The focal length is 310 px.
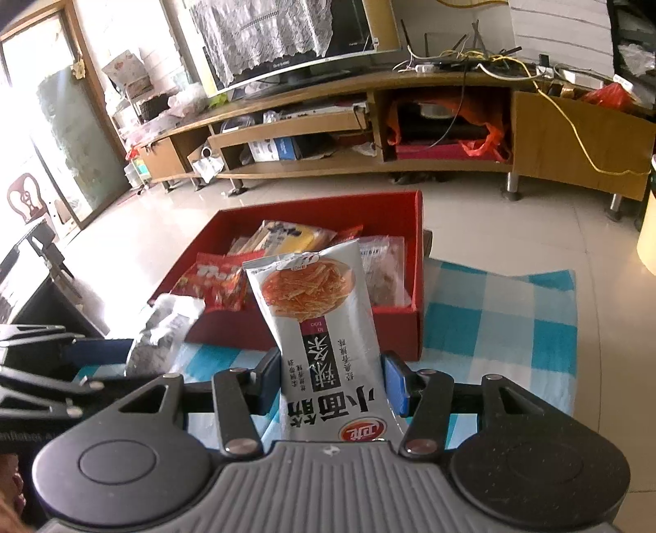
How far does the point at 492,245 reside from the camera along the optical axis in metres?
0.717

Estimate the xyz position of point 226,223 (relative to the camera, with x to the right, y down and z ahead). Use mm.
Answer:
(-152, -92, 426)

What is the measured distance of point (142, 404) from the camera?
0.070 m

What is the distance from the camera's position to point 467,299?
11.54 inches

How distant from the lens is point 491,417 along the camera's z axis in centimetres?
6.2

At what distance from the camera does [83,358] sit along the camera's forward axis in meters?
0.152

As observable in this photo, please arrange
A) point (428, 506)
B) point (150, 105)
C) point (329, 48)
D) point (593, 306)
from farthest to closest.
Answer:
point (150, 105) → point (329, 48) → point (593, 306) → point (428, 506)

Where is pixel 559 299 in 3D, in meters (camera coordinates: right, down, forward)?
(0.243, 0.015, 0.258)

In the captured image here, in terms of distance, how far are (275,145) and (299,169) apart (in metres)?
0.171

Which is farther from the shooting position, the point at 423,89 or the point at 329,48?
the point at 329,48

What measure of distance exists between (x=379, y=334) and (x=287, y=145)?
3.355ft

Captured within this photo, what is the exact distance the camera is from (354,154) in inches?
39.75

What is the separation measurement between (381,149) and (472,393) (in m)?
0.918

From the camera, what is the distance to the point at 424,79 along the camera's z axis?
65.9 cm

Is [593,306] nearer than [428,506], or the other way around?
[428,506]

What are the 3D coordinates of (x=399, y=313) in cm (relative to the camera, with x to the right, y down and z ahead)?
(5.0, 2.1, 21.8)

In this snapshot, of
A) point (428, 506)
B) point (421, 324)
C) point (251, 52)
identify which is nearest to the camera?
point (428, 506)

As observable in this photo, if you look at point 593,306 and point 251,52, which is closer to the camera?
point 593,306

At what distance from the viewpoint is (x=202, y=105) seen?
4.365ft

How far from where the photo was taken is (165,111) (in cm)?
122.7

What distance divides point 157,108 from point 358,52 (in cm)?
132.8

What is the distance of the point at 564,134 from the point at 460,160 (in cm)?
33.0

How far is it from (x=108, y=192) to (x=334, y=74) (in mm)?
2486
